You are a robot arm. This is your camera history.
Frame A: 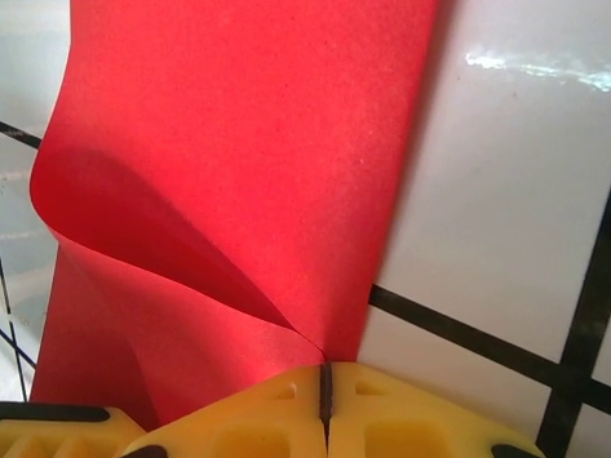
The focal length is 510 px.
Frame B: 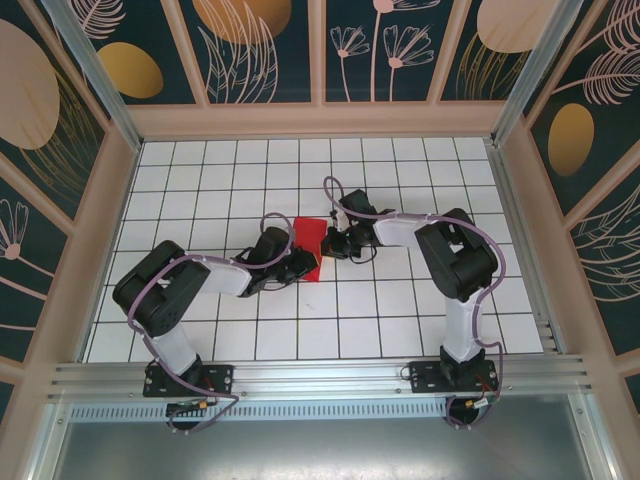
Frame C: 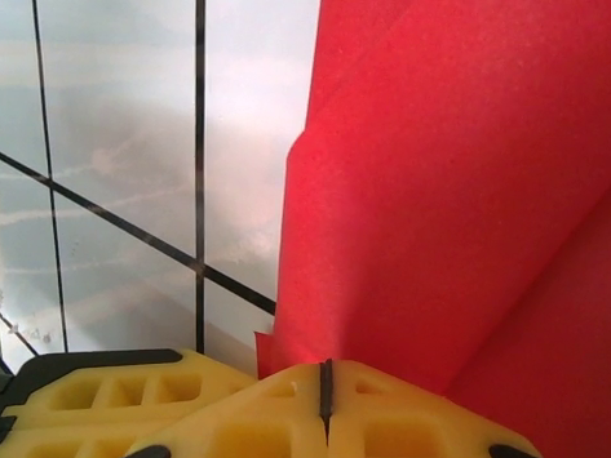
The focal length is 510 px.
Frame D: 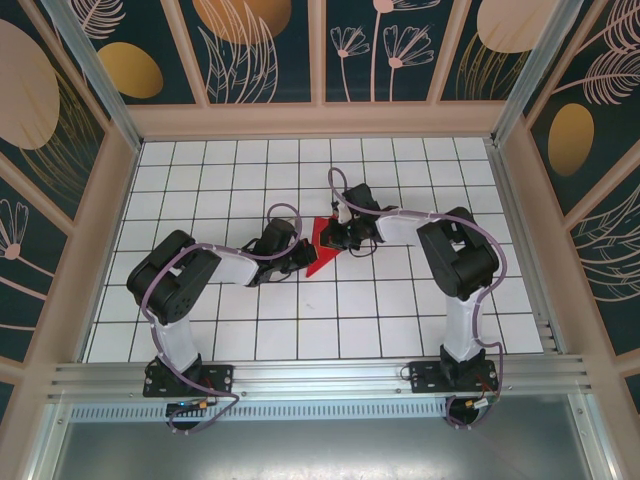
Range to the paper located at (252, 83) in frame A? 86 mm
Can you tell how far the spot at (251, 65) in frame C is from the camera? 112 mm
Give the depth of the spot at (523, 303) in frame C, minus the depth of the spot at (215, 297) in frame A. -29 mm
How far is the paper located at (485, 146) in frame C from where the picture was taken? 72 mm
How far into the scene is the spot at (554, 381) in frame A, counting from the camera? 68 mm
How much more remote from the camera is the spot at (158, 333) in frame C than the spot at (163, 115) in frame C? 30 mm
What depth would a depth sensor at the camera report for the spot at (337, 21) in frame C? 92 mm
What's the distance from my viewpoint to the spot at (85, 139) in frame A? 124 mm
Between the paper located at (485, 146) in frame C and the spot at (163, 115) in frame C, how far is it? 97 mm
